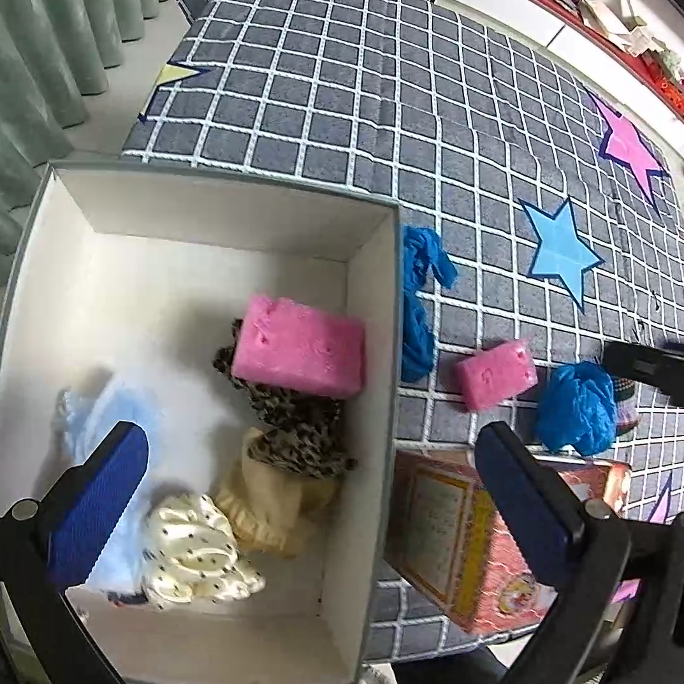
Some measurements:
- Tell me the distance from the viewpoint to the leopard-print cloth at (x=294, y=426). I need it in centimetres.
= 23.2
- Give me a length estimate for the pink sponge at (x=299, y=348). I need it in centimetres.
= 7.4
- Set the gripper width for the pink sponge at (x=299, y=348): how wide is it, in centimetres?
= 4.9
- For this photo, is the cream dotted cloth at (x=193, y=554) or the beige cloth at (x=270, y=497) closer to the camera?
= cream dotted cloth
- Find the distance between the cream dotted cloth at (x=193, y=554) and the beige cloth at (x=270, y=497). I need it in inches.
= 2.3
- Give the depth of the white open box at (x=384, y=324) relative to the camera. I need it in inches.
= 8.1
